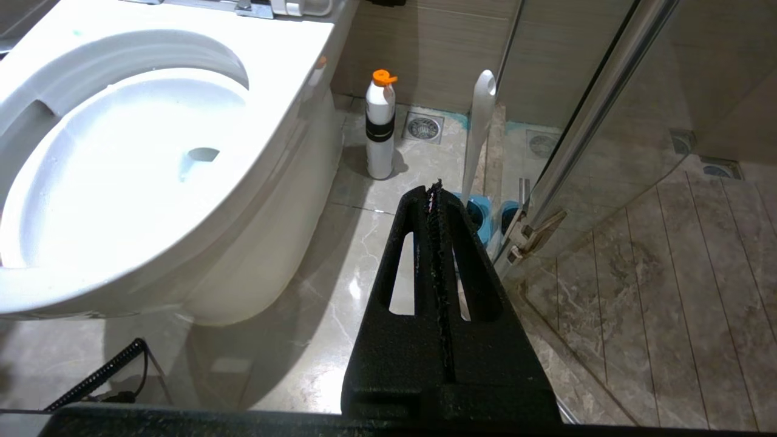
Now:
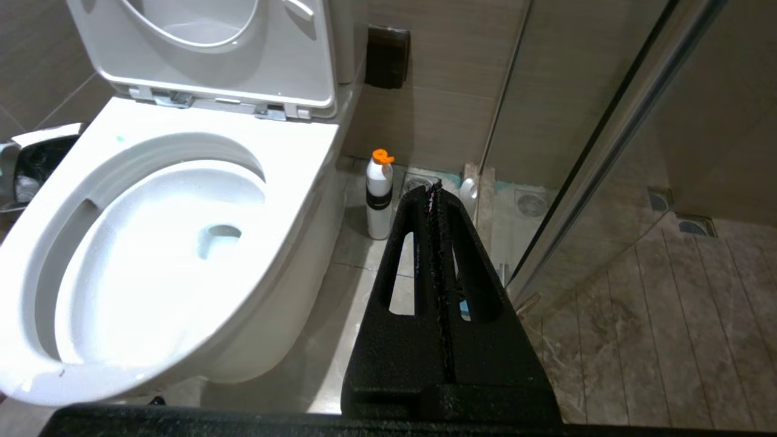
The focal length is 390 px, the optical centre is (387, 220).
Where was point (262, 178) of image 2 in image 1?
[247, 87]
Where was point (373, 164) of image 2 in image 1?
[373, 86]
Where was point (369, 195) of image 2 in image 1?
[369, 125]
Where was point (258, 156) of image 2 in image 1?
[242, 57]
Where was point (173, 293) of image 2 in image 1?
[147, 216]
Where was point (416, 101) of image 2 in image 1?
[421, 24]
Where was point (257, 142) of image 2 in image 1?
[241, 43]
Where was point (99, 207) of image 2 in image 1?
[57, 114]
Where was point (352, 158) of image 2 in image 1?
[351, 97]
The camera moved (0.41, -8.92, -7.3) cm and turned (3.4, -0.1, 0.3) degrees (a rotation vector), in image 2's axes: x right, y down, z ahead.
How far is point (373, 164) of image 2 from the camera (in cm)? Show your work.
Same point in image 1: (373, 86)
Lens distortion: small
With the camera's turn undone = (373, 86) rotated by (-3.4, 0.1, -0.3) degrees = (373, 111)
Parallax in y = 111 - 164 = -53 px
Pixels from centre = 111 - 220 = -109 px
Depth = (focal length · move down - pixels from centre · move ahead) / parallax = (390 · (-8.92) - (-109) · (-7.3)) / (-53) = (-3478.8 - 795.7) / (-53) = -4274.5 / (-53) = 80.7 cm
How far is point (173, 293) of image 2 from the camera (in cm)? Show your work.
Same point in image 1: (147, 216)
Lens distortion: small
With the camera's turn undone = (147, 216) rotated by (-3.4, 0.1, -0.3) degrees = (148, 240)
Parallax in y = 240 - 293 = -53 px
Pixels from centre = 240 - 220 = 20 px
Depth = (focal length · move down - pixels from centre · move ahead) / parallax = (390 · (-8.92) - 20 · (-7.3)) / (-53) = (-3478.8 - (-146)) / (-53) = -3332.8 / (-53) = 62.9 cm
